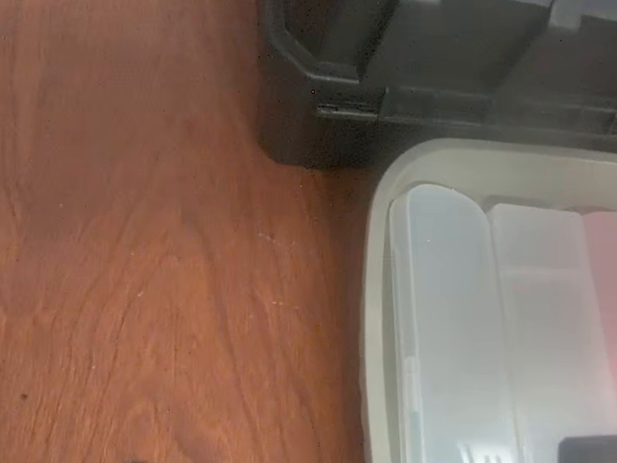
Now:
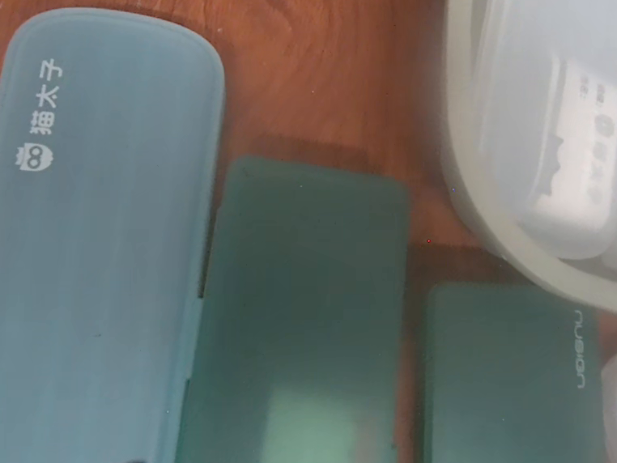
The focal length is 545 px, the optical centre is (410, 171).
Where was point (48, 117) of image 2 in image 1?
out of view
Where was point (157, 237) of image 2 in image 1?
out of view
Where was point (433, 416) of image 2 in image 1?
out of view
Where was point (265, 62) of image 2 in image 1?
out of view
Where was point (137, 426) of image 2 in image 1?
out of view
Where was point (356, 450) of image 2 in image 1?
out of view
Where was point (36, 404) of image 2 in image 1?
out of view
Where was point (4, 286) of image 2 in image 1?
out of view
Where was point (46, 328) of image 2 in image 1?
out of view
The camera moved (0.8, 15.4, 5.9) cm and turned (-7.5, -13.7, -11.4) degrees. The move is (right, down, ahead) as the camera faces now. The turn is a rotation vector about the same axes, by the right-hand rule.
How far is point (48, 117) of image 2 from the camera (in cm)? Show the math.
Match in image 1: out of view, so can't triangulate
Estimated depth ≈ 18.8 cm
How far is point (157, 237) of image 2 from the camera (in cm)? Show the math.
Match in image 1: out of view, so can't triangulate
Estimated depth ≈ 19.1 cm
